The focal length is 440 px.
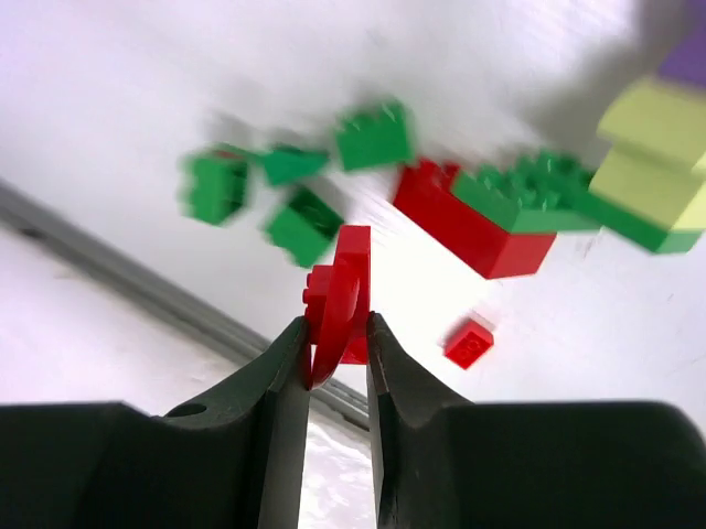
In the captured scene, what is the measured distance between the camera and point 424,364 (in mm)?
261

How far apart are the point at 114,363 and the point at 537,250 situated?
29.8cm

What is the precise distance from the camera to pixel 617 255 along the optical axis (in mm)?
210

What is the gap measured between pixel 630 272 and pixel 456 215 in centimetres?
10.8

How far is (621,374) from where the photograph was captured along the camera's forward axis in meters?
0.24

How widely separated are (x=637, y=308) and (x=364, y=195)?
15.0 centimetres

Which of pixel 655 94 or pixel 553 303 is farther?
pixel 553 303

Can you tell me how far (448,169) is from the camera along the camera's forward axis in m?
0.19

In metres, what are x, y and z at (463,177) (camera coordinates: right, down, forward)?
(0.042, -0.034, 0.167)

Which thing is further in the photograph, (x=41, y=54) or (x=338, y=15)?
(x=41, y=54)

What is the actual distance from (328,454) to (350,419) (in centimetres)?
3.6

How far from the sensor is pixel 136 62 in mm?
217

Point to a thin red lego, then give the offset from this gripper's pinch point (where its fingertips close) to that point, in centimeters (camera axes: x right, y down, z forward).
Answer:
(343,289), offset (0.2, -1.3, -1.9)

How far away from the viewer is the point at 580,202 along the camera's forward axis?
0.15m

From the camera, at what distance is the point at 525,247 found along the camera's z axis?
158 mm

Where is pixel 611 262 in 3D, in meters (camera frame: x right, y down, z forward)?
(0.126, -0.002, 0.212)

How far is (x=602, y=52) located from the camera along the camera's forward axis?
0.17m

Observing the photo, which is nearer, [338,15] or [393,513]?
[393,513]
